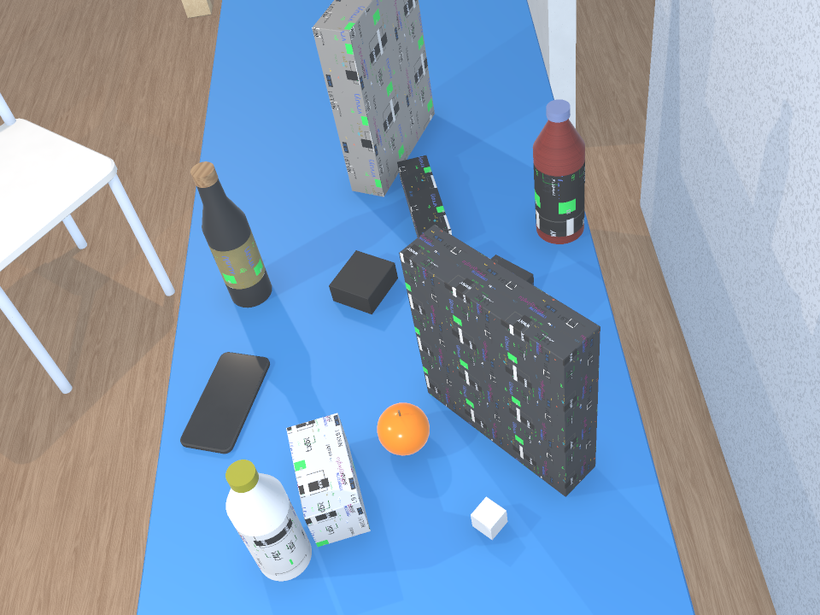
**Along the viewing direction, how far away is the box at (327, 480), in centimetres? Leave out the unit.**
100.7

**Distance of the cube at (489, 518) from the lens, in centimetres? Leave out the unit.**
99.6

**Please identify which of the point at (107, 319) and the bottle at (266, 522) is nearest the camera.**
bottle at (266, 522)

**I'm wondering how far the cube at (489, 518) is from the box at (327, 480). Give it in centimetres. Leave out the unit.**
18.2

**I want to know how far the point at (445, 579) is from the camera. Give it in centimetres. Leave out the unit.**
98.7

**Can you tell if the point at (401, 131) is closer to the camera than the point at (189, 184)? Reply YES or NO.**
YES

